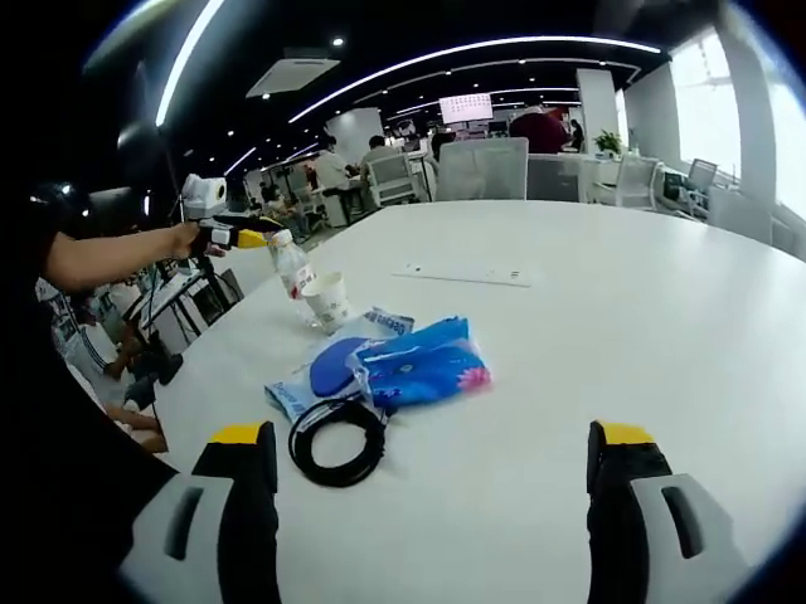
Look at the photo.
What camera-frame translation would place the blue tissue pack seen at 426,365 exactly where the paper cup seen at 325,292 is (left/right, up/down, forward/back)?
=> Left by 6.1 inches; up by 3.5 inches; forward by 3.9 inches.
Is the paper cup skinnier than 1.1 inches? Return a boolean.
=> False
